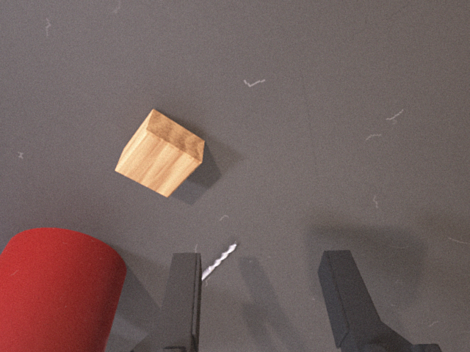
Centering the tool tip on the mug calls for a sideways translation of 3.9 in left.
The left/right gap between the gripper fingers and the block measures 1.5 in left.
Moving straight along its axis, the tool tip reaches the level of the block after 1.4 in.
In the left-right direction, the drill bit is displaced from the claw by 0.7 in left.
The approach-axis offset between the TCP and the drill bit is 2.0 in.
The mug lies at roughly 6.6 in from the camera.
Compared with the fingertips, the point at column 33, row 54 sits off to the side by 3.3 in left.
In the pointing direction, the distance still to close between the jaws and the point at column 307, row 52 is 2.0 in.
